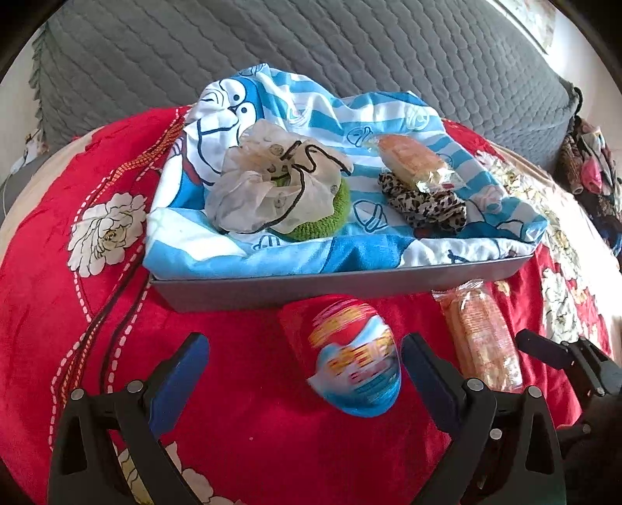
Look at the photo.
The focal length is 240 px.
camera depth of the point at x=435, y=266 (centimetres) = 13.2
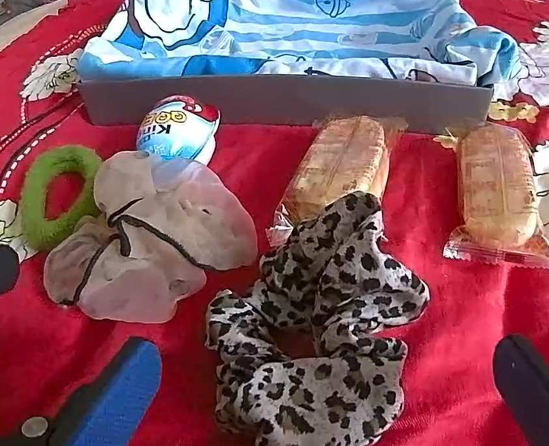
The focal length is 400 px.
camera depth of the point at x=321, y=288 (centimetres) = 13.5
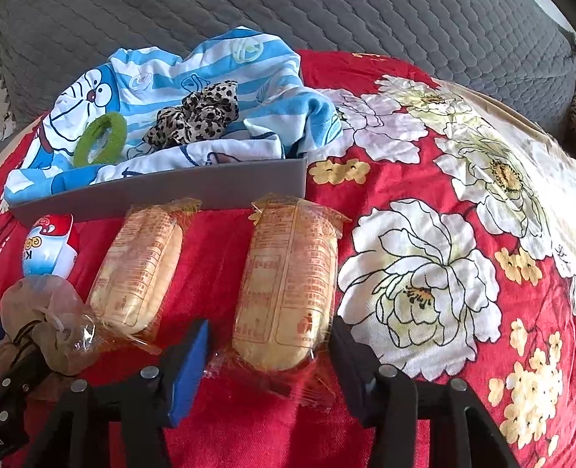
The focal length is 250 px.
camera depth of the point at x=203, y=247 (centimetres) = 14.3
